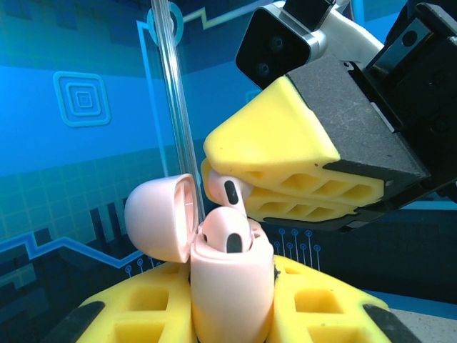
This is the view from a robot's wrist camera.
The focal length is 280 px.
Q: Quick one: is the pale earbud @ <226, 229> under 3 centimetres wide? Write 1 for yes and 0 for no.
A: 1
